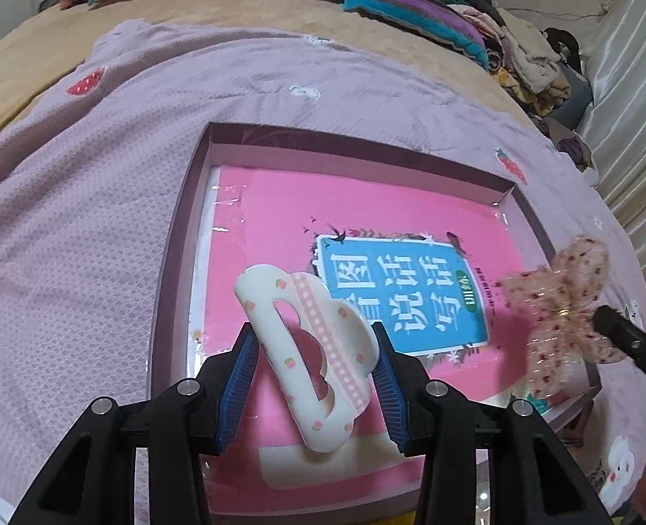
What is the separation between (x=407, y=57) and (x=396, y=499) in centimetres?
74.0

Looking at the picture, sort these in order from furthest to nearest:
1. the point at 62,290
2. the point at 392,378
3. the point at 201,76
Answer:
the point at 201,76
the point at 62,290
the point at 392,378

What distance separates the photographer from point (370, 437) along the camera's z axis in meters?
0.136

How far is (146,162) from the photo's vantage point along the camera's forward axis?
0.583 ft

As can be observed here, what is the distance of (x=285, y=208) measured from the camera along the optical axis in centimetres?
20.1

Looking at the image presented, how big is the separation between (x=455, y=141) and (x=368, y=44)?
1.239 feet

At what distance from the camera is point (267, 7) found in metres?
0.574

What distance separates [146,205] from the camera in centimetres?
16.5

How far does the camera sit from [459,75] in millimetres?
611

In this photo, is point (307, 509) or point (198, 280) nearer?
point (307, 509)

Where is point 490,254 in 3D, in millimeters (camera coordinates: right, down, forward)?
(151, -7, 241)

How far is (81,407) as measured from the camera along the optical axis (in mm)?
99

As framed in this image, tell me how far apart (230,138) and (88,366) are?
0.562ft

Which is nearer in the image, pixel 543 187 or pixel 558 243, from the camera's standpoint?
pixel 558 243

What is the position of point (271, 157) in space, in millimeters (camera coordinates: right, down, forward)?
(-38, -77, 210)

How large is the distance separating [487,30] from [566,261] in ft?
5.253

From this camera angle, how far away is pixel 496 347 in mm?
187

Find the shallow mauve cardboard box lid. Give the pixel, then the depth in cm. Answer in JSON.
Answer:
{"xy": [175, 260], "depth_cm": 13.2}
